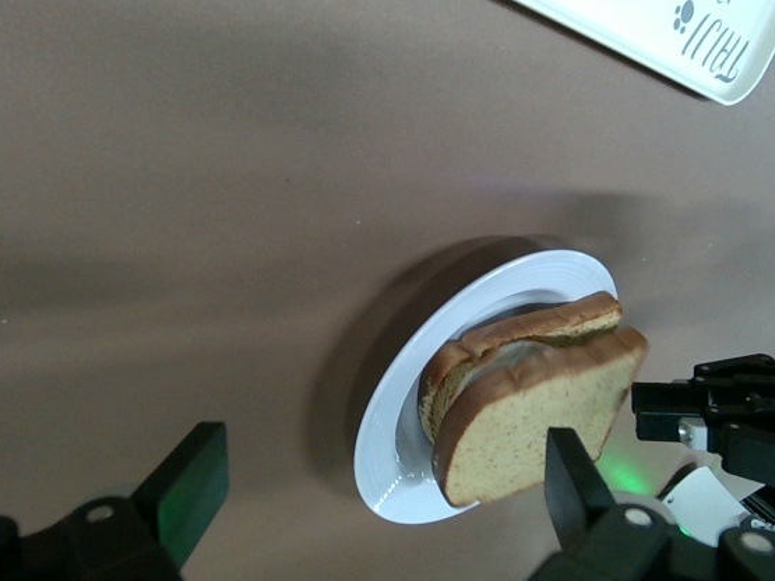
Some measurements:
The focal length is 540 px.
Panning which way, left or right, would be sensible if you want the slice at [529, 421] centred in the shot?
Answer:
right
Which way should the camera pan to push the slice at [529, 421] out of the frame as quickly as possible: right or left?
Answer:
left
